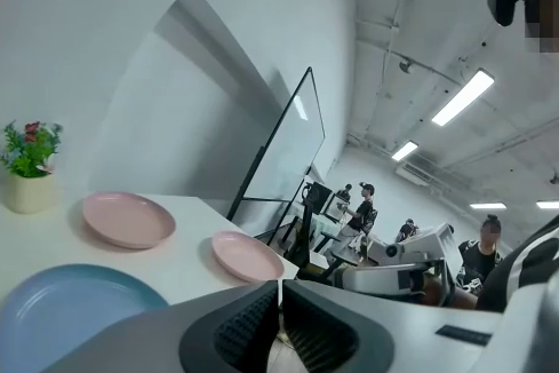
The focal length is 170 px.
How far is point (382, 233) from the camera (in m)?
4.39
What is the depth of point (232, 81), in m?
0.87
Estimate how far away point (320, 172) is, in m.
3.77
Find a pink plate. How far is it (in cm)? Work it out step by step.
Pixel: (241, 253)
Edge pixels: (212, 240), (282, 275)
Span in pixels = sqrt((282 - 212)^2 + (275 - 240)^2) = 78 px
True span: about 25.1 cm
Distance = focal length * true span / span in pixels = 170 * 25.1 / 78 = 54.7 cm
